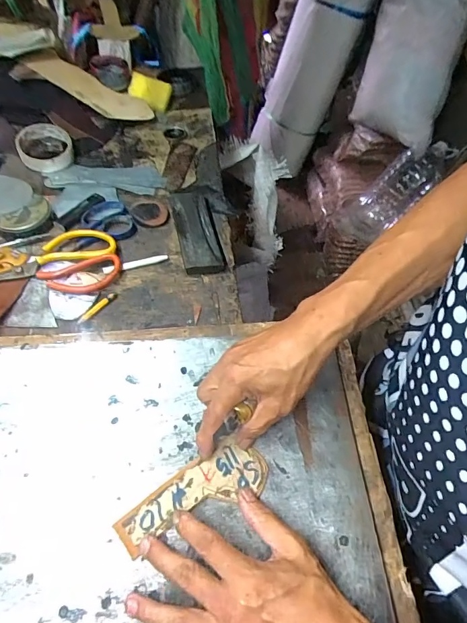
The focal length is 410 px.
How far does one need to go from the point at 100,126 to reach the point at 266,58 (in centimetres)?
193.3

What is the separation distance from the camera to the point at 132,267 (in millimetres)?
545

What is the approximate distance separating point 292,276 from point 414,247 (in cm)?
138.7

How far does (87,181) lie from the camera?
2.188ft

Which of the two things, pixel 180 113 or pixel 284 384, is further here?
pixel 180 113

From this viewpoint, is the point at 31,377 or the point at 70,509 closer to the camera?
the point at 70,509

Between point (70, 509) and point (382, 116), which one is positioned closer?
point (70, 509)

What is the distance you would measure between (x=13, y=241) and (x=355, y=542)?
53.0cm

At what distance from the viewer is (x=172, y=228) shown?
0.590m

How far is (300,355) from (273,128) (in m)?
1.841

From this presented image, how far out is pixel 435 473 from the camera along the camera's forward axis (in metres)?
0.289

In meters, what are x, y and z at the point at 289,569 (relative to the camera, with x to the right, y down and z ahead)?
(0.041, 0.187, 0.299)

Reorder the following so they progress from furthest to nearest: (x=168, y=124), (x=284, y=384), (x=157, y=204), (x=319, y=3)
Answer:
(x=319, y=3)
(x=168, y=124)
(x=157, y=204)
(x=284, y=384)

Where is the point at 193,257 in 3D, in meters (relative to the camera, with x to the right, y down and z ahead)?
(-0.053, -0.072, 0.545)

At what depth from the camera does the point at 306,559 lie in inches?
12.19

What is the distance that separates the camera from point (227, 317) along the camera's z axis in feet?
1.668

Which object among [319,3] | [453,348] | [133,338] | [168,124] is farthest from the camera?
[319,3]

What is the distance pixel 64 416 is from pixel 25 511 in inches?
3.36

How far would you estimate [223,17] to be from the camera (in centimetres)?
80.1

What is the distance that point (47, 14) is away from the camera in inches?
34.51

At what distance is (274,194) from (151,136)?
32.2 cm

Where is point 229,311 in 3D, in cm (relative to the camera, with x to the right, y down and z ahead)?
(-0.5, 0.0, 51.7)

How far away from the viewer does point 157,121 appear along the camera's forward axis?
2.580 feet
